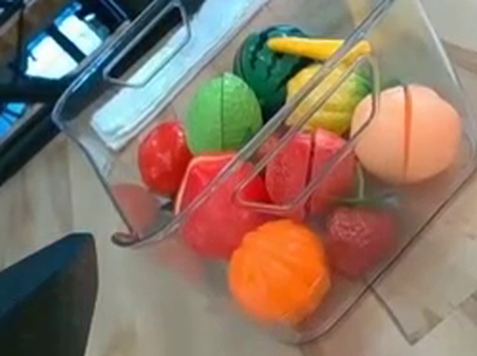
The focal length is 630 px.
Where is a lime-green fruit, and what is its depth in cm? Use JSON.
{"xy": [222, 120], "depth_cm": 37.2}
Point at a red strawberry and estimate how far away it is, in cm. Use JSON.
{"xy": [363, 229], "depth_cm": 28.6}
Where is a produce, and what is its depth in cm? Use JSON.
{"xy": [277, 263], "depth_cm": 27.7}
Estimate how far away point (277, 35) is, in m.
0.392
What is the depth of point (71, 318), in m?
0.091
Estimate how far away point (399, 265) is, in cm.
29.1
